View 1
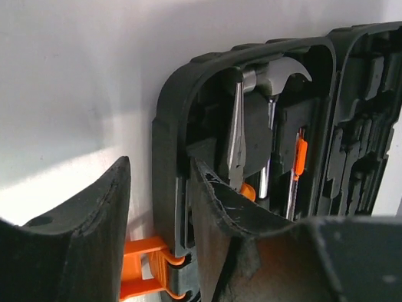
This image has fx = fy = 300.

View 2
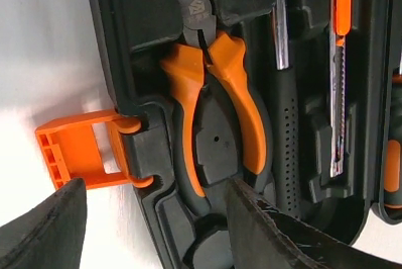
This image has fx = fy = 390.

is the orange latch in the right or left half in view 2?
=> left
